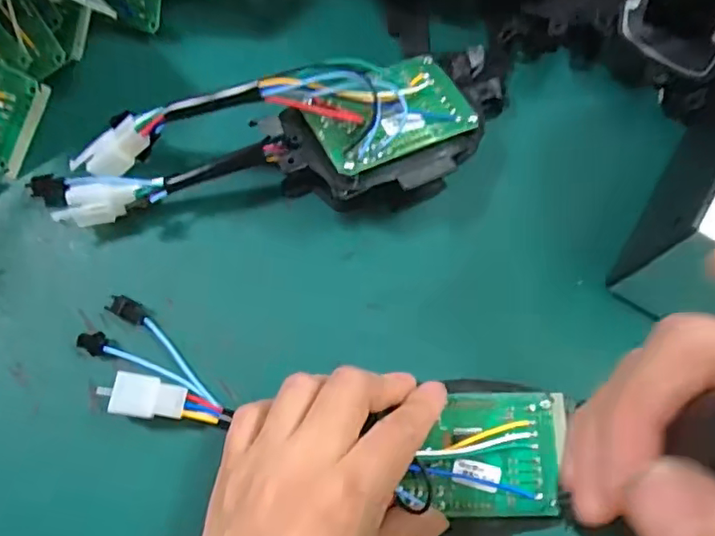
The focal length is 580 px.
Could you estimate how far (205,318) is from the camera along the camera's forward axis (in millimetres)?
270

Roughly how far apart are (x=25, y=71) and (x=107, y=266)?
10.7 cm

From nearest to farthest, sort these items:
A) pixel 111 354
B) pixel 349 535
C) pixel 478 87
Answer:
pixel 349 535 → pixel 111 354 → pixel 478 87

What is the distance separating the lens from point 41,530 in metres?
0.38

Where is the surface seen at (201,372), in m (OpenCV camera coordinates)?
(-0.070, 0.047, 0.261)

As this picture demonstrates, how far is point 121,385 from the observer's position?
0.24 metres

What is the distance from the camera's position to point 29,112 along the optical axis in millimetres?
284

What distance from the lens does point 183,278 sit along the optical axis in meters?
0.27

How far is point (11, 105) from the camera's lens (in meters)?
0.28

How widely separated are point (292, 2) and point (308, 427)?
0.790ft

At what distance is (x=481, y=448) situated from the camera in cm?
24.2

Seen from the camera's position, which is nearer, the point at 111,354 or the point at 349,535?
the point at 349,535

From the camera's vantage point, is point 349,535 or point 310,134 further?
point 310,134

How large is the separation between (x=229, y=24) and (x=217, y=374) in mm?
191

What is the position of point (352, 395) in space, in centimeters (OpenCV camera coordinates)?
(-0.2, 4.8, 21.8)

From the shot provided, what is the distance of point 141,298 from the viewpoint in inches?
10.58

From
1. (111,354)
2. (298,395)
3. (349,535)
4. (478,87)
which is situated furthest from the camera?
(478,87)

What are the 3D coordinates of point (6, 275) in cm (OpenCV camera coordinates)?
(-16.5, 0.4, 27.3)

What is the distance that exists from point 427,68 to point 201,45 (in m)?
0.12

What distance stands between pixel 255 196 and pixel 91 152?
3.06 inches

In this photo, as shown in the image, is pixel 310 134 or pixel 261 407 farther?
pixel 310 134

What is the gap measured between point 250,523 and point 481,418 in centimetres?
10.9

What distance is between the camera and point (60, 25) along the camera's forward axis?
0.29 meters
